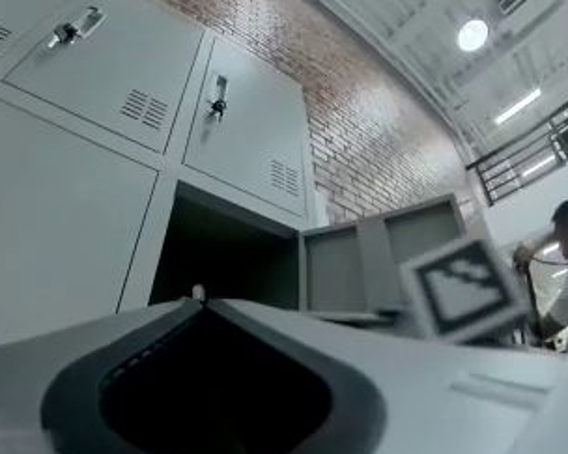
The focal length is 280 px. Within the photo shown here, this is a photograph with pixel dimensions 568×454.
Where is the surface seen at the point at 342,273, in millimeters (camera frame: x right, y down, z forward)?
(89, 71, 456)

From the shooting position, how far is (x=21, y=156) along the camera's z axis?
8.41 inches

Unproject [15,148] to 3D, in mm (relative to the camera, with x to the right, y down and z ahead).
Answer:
(-290, -72, 209)

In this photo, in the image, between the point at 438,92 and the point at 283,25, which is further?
the point at 438,92

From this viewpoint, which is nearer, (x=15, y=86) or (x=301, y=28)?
(x=15, y=86)

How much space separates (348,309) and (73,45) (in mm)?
569

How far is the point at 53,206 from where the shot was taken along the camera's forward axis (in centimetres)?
23.6

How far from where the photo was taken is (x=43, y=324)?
21.0 cm

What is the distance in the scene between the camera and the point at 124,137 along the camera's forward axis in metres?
0.317

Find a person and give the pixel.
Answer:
(567, 234)

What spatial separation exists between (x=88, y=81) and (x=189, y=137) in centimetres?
17.6

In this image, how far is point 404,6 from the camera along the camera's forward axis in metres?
3.039

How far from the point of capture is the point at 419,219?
437 millimetres

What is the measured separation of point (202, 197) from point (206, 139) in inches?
3.84

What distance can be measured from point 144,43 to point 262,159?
0.303m

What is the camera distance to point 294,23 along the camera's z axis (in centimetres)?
195.6

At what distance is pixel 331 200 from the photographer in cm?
144.6

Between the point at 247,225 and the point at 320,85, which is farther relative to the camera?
the point at 320,85
